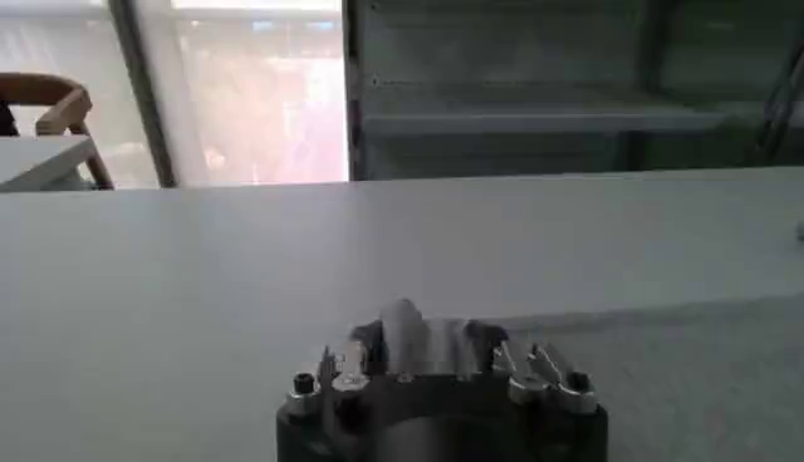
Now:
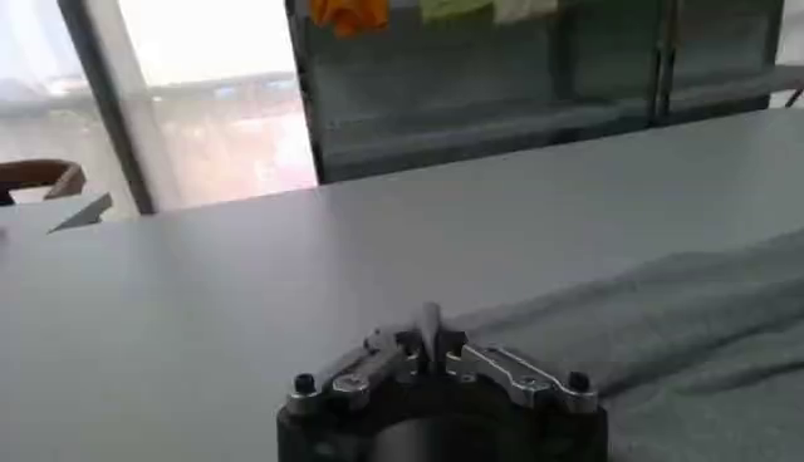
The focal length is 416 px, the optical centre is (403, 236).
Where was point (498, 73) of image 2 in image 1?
[575, 49]
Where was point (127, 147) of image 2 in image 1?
[143, 73]
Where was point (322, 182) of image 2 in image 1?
[355, 151]
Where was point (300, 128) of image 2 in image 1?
[339, 77]
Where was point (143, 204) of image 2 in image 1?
[155, 139]
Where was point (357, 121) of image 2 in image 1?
[403, 82]
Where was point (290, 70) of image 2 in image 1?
[336, 11]
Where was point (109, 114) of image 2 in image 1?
[126, 33]
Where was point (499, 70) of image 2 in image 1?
[577, 46]
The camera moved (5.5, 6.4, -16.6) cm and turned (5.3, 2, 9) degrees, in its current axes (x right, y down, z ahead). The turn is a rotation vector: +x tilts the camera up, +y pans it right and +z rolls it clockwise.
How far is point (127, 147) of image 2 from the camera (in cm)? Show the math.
In image 1: (143, 73)
Lens distortion: small
Corrected for the turn = (143, 73) rotated by (-5.3, -2, -9) degrees = (110, 156)
Parallax in x = 110 - 127 = -17 px
Pixels from centre = 110 - 403 = -293 px
Depth = (focal length · move right - pixels from centre · move ahead) / parallax = (416 · 5.5 - (-293) · (-16.6)) / (-17) = (2288 - 4863.8) / (-17) = -2575.8 / (-17) = 151.5 cm
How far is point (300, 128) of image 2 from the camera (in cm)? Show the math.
In image 1: (339, 77)
Lens distortion: small
Corrected for the turn = (339, 77) rotated by (-5.3, -2, -9) degrees = (306, 131)
Parallax in x = 306 - 300 = 6 px, too small to triangulate
Estimated depth ≈ 161.2 cm
